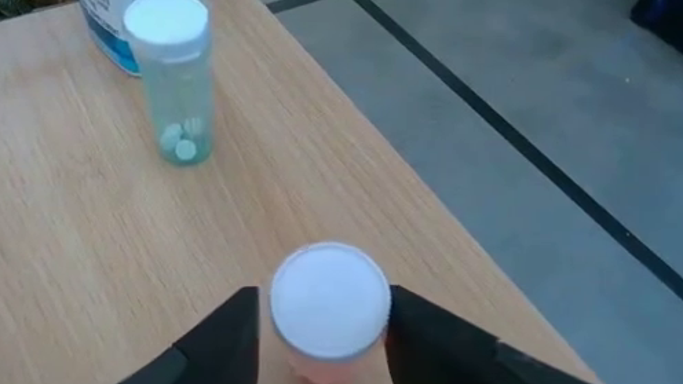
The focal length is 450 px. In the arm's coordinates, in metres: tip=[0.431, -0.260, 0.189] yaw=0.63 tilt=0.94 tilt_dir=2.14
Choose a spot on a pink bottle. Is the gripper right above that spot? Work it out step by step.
Pink bottle: pixel (328, 324)
Going straight down, the gripper lands at: (328, 305)
Offset right in the image ≈ -0.003 m
Offset up in the image ≈ -0.010 m
Image right, in the arm's axes = (cos(yaw), sin(yaw)) = (cos(0.63), sin(0.63)) = (0.808, 0.589)
Image up, in the arm's axes = (-sin(yaw), cos(yaw)) = (-0.589, 0.808)
Move = offset right × image right + offset up × image up = -0.003 × (0.808, 0.589) + (-0.010) × (-0.589, 0.808) = (0.003, -0.010) m
Target = tip + move = (0.431, -0.260) + (0.003, -0.010) = (0.434, -0.270) m
Distance to move = √(0.003² + (-0.010)²) = 0.010 m
Lined up (within 0.02 m)? 0.010 < 0.02, so yes
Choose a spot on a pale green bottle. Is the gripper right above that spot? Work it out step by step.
Pale green bottle: pixel (178, 88)
Going straight down, the gripper lands at: (328, 305)
Offset right in the image ≈ -0.045 m
Offset up in the image ≈ 0.075 m
Image right, in the arm's axes = (cos(yaw), sin(yaw)) = (cos(0.63), sin(0.63)) = (0.808, 0.589)
Image up, in the arm's axes = (-sin(yaw), cos(yaw)) = (-0.589, 0.808)
Move = offset right × image right + offset up × image up = -0.045 × (0.808, 0.589) + 0.075 × (-0.589, 0.808) = (-0.081, 0.034) m
Target = tip + move = (0.431, -0.260) + (-0.081, 0.034) = (0.350, -0.226) m
Distance to move = √((-0.081)² + 0.034²) = 0.088 m
Lined up (within 0.02 m)? 0.088 ≥ 0.02, so no
